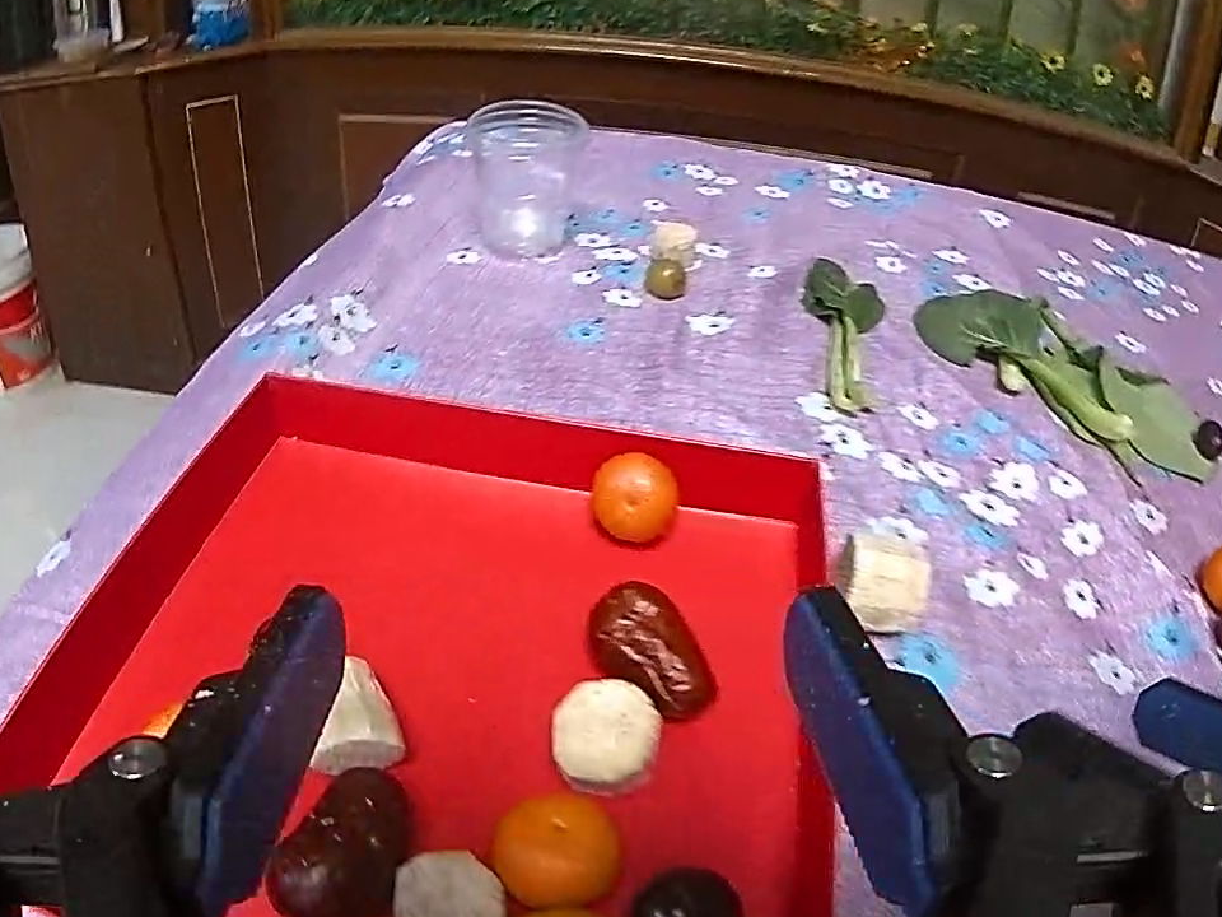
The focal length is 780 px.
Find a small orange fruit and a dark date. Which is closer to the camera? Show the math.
Small orange fruit: at (635, 496), depth: about 28.2 cm
Dark date: at (643, 638), depth: about 22.8 cm
Comparison: 22.8 < 28.2
Answer: dark date
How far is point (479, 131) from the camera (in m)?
0.454
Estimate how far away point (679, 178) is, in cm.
62.7
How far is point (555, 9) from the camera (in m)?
1.249
